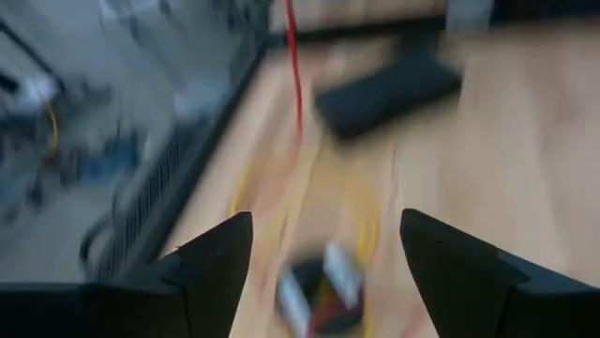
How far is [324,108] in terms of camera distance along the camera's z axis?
1.099 ft

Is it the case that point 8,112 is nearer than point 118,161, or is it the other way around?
point 118,161

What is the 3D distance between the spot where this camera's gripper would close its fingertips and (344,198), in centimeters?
19.5

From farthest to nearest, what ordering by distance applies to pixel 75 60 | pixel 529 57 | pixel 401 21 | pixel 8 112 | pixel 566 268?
1. pixel 75 60
2. pixel 8 112
3. pixel 401 21
4. pixel 529 57
5. pixel 566 268

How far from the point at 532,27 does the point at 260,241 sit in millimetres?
418

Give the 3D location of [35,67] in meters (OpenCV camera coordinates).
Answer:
(-2.102, -0.823, 2.360)

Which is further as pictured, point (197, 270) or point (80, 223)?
point (80, 223)

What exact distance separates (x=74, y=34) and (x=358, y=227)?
4.13 m

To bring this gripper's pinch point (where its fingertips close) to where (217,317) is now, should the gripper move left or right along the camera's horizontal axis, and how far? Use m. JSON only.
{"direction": "left", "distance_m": 0.030}

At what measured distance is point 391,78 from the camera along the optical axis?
0.33m

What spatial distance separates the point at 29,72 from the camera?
2.39 meters

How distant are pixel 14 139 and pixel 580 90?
2.98 metres

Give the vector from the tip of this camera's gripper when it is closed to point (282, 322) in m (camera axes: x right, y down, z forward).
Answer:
(-0.026, 0.104, 0.137)

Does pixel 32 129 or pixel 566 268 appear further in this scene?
pixel 32 129

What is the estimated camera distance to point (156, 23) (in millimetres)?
2825

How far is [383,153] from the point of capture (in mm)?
321

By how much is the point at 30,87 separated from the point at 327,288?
2.90 m

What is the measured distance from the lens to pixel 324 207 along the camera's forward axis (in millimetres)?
301

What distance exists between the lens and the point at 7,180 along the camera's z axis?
1.88m

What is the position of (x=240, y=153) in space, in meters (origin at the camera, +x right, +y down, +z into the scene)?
(-0.077, -0.023, 0.380)

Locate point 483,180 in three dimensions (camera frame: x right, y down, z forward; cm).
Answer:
(16.4, 0.8, 27.3)

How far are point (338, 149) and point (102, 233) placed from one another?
1.46m

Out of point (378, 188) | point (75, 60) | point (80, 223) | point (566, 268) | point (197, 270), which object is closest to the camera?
point (197, 270)

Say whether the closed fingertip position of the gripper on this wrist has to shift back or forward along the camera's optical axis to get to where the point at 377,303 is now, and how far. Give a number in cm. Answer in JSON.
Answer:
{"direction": "forward", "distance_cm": 12.7}

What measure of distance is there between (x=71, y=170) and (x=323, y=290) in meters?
2.06

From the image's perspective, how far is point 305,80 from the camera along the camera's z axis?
17.18 inches

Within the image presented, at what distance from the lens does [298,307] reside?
21.6cm
